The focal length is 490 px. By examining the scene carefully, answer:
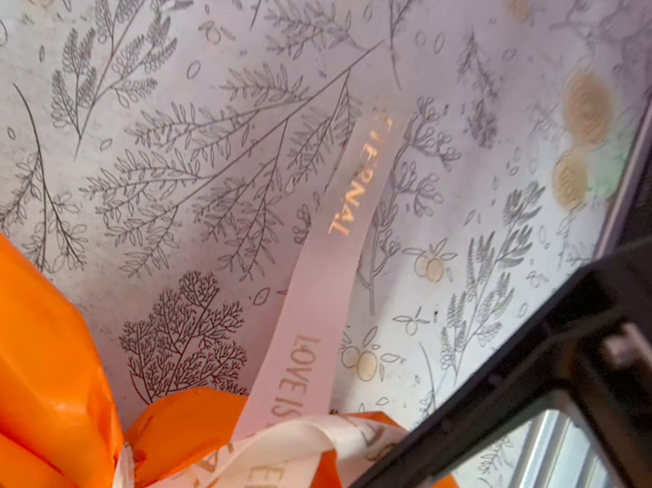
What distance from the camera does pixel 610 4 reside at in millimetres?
355

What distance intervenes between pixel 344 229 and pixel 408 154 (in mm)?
52

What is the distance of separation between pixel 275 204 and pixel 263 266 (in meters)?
0.03

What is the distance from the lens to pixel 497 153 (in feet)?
0.97

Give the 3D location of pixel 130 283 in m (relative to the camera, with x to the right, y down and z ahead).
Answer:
(-0.074, 0.013, 0.176)

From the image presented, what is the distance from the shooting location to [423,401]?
250 mm

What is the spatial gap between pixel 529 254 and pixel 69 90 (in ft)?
0.79

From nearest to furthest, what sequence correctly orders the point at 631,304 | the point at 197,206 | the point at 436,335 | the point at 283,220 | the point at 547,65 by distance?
1. the point at 631,304
2. the point at 197,206
3. the point at 283,220
4. the point at 436,335
5. the point at 547,65

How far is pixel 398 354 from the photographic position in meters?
0.24

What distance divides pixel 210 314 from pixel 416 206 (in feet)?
0.38

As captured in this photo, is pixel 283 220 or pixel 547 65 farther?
pixel 547 65

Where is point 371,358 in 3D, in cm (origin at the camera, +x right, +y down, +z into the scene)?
(2.0, 5.1, 23.5)

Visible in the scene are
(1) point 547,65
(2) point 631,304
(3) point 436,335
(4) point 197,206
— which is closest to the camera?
(2) point 631,304

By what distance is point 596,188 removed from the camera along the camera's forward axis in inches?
13.15

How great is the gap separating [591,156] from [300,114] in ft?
0.61

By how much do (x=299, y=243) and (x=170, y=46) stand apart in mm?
91

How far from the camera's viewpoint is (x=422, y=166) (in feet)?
0.87

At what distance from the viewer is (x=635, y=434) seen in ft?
0.38

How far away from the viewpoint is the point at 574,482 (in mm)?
299

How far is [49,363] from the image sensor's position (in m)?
0.10

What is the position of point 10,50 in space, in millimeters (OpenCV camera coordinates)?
(-111, -66, 165)

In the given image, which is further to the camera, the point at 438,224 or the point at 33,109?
the point at 438,224

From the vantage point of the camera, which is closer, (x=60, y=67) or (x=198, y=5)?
(x=60, y=67)
